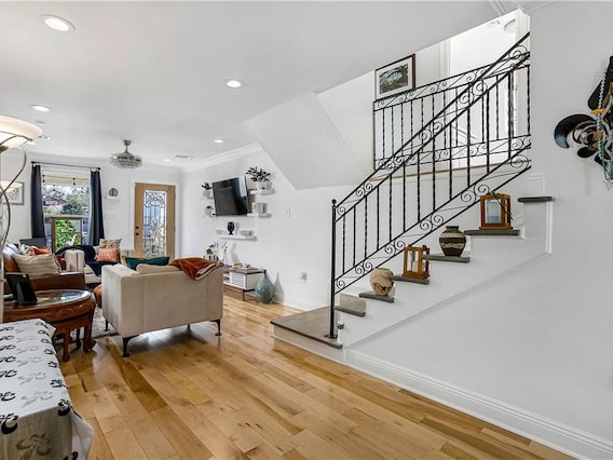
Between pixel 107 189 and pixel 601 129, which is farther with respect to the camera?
pixel 107 189

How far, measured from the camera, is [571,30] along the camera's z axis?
194cm

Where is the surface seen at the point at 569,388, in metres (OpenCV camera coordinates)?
(1.47, 0.89, 1.94)

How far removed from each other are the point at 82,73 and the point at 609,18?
3.91 metres

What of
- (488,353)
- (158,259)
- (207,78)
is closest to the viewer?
(488,353)

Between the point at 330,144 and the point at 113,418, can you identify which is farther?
the point at 330,144

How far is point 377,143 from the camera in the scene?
4.40 m

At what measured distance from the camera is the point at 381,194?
398 centimetres

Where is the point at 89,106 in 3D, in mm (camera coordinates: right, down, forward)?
(-2621, -1488, 3902)

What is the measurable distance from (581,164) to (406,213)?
189 cm

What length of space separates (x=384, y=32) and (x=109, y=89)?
9.15 feet

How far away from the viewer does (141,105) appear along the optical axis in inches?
152

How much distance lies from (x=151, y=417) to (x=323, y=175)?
333cm

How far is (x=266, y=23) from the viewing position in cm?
234

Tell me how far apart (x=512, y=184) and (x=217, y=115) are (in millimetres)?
3351

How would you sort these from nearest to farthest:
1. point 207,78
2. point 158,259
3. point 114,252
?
point 207,78
point 158,259
point 114,252

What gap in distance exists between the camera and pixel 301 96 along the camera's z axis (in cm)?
362

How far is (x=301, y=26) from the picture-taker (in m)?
2.39

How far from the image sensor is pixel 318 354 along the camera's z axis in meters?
3.23

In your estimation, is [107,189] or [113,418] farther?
[107,189]

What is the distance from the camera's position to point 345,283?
4386 millimetres

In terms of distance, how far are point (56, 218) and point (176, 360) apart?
5.55m

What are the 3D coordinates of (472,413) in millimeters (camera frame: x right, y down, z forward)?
(1099, 1218, 2269)
